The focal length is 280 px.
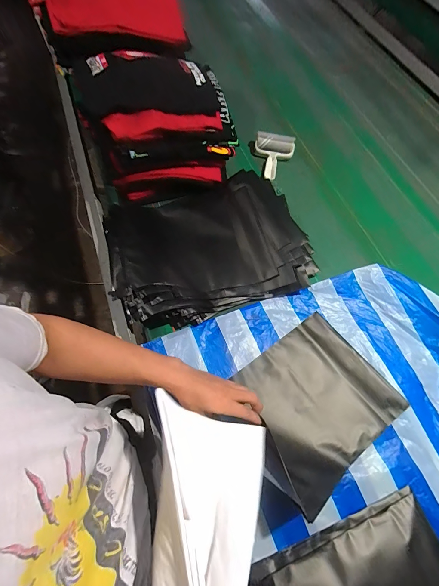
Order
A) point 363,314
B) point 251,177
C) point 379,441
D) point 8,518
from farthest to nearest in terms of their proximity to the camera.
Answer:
point 251,177, point 363,314, point 379,441, point 8,518

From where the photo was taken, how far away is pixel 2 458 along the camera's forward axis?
20.0cm

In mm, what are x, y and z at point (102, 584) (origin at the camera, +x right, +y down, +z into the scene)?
(-106, 267, 250)

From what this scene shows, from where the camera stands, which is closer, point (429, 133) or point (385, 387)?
point (385, 387)

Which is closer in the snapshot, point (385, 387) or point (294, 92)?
point (385, 387)

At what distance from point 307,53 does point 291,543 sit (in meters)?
1.734

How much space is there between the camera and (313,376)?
0.575m

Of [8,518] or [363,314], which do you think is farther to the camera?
[363,314]

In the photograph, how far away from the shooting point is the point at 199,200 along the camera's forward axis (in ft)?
2.449

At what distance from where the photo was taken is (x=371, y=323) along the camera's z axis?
2.033 ft

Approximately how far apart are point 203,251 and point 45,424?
1.664ft

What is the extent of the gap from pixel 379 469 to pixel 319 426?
0.411 feet

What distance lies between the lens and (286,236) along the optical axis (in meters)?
0.648

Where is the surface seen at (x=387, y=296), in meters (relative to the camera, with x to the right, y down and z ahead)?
(0.383, 0.009, 0.628)

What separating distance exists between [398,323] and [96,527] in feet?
2.102

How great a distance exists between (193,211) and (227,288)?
24.1cm

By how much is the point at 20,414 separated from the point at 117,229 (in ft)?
1.737

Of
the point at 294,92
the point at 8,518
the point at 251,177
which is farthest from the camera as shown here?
the point at 294,92

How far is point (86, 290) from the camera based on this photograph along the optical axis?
5.066 ft

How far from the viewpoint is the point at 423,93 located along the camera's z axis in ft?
3.406

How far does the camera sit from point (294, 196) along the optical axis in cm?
96.9

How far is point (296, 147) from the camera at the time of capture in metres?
0.865

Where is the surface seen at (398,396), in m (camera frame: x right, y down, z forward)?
(0.359, 0.209, 0.541)
